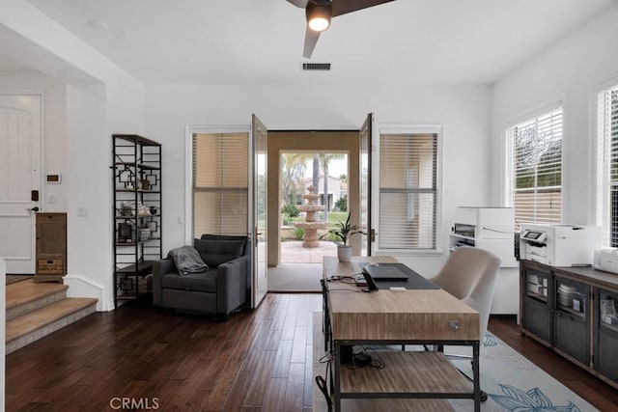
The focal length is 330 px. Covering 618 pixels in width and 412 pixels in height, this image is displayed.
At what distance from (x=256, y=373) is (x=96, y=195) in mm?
2872

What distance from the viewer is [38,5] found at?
2703mm

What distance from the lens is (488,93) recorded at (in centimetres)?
436

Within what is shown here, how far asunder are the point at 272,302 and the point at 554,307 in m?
2.99

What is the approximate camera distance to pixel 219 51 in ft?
11.5

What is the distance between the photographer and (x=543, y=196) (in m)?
3.47

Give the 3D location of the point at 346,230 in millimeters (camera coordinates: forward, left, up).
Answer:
(2891, -328, -213)

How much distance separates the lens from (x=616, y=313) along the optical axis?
7.47ft

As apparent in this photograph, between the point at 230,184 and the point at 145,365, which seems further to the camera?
the point at 230,184

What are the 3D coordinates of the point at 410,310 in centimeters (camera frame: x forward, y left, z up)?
(155, -48, -49)

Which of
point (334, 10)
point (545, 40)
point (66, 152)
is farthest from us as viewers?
point (66, 152)

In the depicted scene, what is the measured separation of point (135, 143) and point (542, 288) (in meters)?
4.58

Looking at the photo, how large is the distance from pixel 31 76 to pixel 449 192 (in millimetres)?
5778

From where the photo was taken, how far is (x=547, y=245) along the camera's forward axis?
2.88m

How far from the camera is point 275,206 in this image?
266 inches

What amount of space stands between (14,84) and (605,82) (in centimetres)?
660

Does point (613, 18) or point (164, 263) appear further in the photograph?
point (164, 263)

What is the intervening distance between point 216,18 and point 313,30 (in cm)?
123

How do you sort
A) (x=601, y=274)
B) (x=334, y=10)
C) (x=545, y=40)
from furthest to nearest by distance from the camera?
(x=545, y=40), (x=601, y=274), (x=334, y=10)

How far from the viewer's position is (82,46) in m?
3.36

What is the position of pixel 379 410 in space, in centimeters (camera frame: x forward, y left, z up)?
(192, -42, -120)

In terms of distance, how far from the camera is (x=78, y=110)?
3.82 meters
